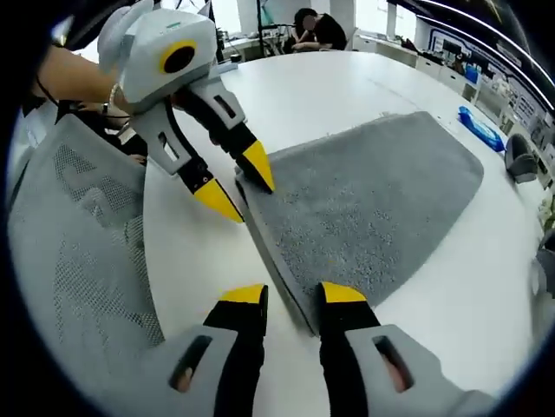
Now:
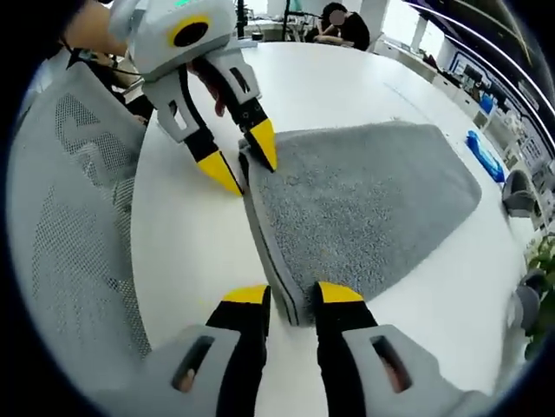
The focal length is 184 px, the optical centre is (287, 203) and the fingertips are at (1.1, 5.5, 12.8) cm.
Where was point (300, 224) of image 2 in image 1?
[304, 239]
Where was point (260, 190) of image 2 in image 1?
[261, 213]
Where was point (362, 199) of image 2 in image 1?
[362, 203]
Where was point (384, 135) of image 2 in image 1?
[376, 133]
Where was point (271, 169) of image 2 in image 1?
[269, 190]
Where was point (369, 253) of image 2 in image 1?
[377, 254]
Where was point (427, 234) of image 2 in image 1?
[433, 224]
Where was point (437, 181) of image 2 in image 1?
[436, 167]
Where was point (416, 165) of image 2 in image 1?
[412, 156]
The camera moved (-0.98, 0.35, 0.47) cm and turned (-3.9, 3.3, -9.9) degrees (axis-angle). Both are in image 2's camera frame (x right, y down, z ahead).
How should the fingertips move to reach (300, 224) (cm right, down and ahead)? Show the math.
In image 1: (304, 239)
Lens distortion: small
Corrected for the turn = (304, 239) rotated by (3.9, -3.3, 9.9) degrees = (288, 228)
Disparity in x = 288 - 300 = -12 px
Pixels from centre = 288 - 287 = 1 px
Depth = (focal length · move right - pixels from centre · move ahead) / disparity = (184 · (-0.98) - 1 · 0.47) / (-12) = (-180.32 - 0.47) / (-12) = -180.79 / (-12) = 15.1 cm
Right of the camera = (x - centre x) · depth / focal length = (300 - 287) · 15.1 / 184 = 1.1 cm
Down from the camera = (y - centre y) · depth / focal length = (224 - 203) · 15.1 / 184 = 1.7 cm
Offset = (right, down, depth) - fingertips = (1.1, 1.7, 15.1) - (1.1, 5.5, 12.8) = (0.0, -3.8, 2.3) cm
Between the fingers? no
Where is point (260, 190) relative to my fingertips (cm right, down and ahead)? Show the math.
In image 1: (261, 213)
Lens distortion: small
Corrected for the turn = (261, 213) rotated by (3.9, -3.3, 9.9) degrees = (250, 195)
Disparity in x = 250 - 260 = -10 px
Pixels from centre = 250 - 287 = -37 px
Depth = (focal length · move right - pixels from centre · move ahead) / disparity = (184 · (-0.98) - (-37) · 0.47) / (-10) = (-180.32 - (-17.39)) / (-10) = -162.93 / (-10) = 16.3 cm
Right of the camera = (x - centre x) · depth / focal length = (260 - 287) · 16.3 / 184 = -2.4 cm
Down from the camera = (y - centre y) · depth / focal length = (190 - 203) · 16.3 / 184 = -1.2 cm
Offset = (right, down, depth) - fingertips = (-2.4, -1.2, 16.3) - (1.1, 5.5, 12.8) = (-3.5, -6.7, 3.5) cm
Between the fingers? no
